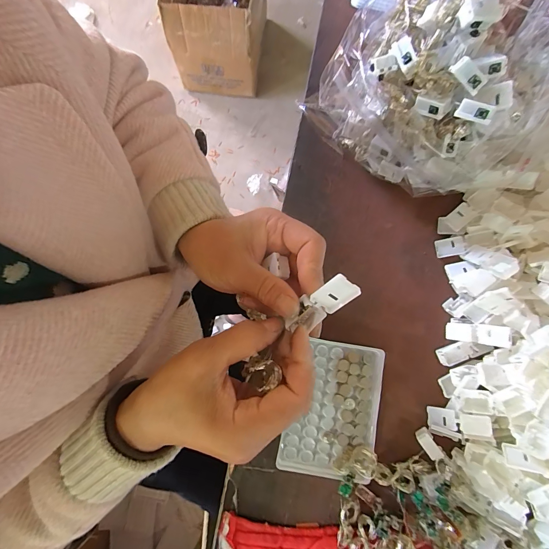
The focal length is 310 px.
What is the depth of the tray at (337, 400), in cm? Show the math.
Edge pixels: (343, 343), (321, 477)
Real span ≈ 13.8 cm
Apparent span = √((343 − 321)² + (477 − 343)²) = 136 px
Depth = focal length × real span / apparent span = 310 × 13.8 / 136 = 31.5 cm
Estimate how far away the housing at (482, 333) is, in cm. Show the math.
Edge pixels: (445, 329), (512, 338)
Real span ≈ 6.7 cm
Apparent span = √((512 − 445)² + (338 − 329)²) = 68 px
Depth = focal length × real span / apparent span = 310 × 6.7 / 68 = 30.5 cm
